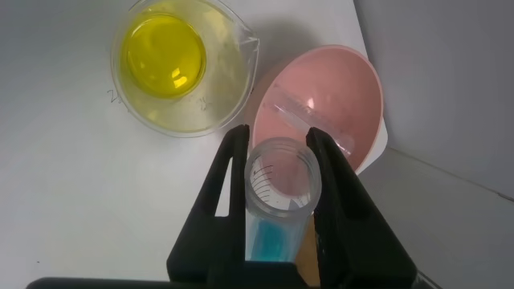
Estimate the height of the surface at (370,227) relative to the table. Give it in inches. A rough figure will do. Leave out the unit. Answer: 8
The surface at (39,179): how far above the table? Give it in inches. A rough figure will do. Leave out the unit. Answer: 0
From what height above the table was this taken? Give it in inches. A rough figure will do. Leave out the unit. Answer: 10
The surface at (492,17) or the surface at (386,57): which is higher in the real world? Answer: surface at (492,17)
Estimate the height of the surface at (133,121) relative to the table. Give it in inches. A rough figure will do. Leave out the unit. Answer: 0
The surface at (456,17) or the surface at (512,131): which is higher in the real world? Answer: surface at (512,131)
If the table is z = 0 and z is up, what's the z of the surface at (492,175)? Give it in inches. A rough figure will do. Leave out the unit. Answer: 5
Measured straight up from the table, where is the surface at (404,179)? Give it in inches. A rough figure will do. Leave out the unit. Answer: 1
